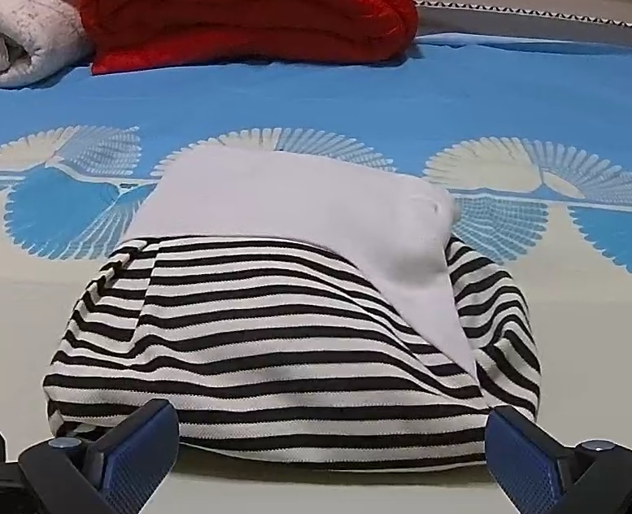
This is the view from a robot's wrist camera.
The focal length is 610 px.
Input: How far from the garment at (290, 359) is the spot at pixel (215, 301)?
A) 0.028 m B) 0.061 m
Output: B)
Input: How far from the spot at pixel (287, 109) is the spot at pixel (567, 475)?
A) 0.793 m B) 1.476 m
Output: A)
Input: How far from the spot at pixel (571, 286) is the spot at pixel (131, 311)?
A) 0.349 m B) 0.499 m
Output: A)
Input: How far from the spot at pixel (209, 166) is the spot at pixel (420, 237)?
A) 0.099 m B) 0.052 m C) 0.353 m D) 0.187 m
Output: D)
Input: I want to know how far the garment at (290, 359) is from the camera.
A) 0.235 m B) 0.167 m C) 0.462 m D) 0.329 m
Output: D)
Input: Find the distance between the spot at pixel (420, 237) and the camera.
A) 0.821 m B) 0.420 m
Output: B)
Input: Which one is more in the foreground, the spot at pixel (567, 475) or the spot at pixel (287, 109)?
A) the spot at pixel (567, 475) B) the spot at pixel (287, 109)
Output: A)
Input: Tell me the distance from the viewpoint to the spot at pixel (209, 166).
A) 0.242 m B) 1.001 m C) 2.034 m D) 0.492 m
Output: D)
